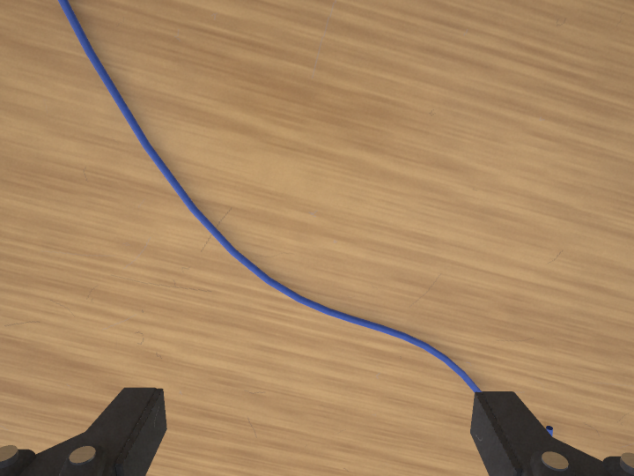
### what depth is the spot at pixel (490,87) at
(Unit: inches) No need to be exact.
8

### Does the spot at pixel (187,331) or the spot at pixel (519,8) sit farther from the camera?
spot at pixel (187,331)

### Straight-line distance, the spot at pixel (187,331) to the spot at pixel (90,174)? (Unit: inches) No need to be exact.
4

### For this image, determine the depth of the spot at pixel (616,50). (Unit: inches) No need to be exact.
8

